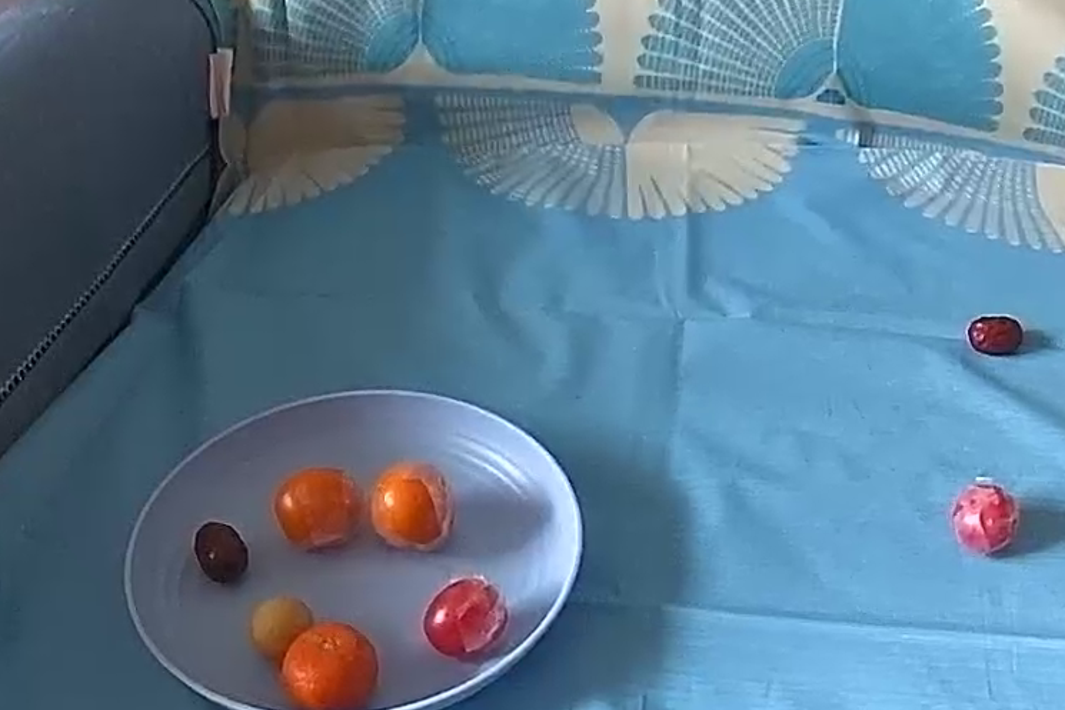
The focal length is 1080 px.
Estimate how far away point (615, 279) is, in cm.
62.5
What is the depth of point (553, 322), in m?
0.60
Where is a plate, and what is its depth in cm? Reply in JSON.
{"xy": [519, 463], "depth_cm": 49.0}
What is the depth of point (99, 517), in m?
0.51
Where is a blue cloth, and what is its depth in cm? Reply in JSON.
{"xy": [719, 692], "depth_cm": 40.7}
